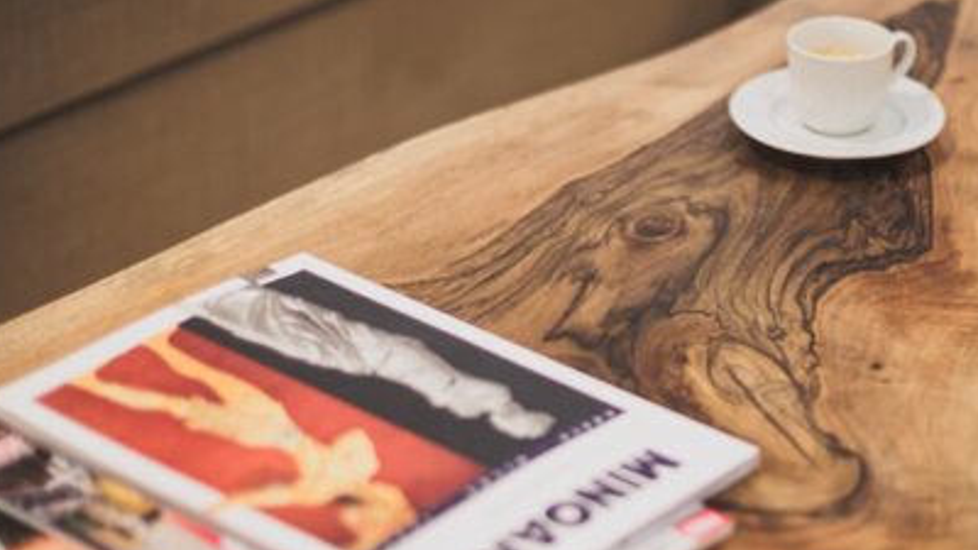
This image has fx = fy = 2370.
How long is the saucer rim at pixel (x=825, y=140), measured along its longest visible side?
~0.12 m
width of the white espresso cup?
~0.07 m
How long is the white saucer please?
~0.12 m
